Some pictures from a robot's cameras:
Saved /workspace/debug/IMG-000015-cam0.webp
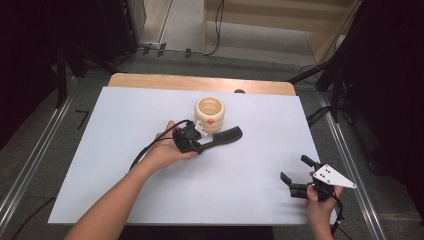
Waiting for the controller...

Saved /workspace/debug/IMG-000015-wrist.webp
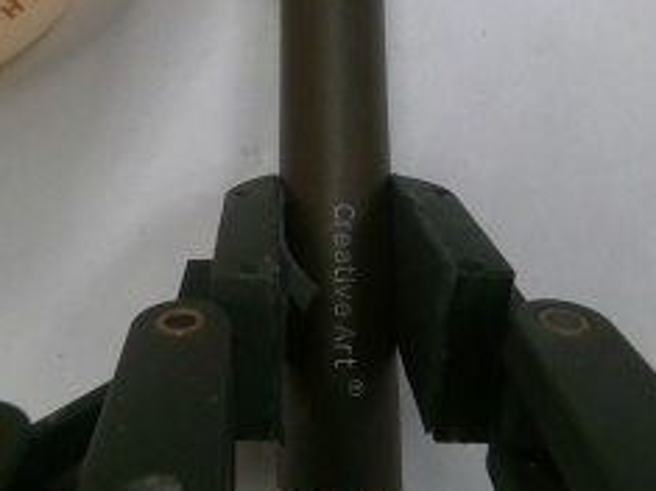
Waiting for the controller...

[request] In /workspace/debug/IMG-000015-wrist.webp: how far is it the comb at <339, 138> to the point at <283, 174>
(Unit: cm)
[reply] 1.0 centimetres.
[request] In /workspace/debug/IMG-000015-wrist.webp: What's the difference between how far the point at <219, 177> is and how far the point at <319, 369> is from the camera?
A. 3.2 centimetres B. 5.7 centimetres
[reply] A.
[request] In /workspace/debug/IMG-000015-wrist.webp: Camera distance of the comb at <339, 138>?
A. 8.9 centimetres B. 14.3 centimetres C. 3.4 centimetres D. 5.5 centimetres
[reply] A.
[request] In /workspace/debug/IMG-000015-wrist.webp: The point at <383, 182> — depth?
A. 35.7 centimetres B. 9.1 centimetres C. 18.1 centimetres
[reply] B.
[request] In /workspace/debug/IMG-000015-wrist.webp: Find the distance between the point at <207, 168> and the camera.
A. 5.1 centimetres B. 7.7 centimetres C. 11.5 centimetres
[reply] C.
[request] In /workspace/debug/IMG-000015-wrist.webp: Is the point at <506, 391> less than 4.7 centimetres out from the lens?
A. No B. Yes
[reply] A.
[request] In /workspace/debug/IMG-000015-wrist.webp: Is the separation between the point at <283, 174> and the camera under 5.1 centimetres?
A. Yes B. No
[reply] B.
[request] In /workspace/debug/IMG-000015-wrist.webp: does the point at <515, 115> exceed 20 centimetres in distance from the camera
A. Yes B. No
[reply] B.
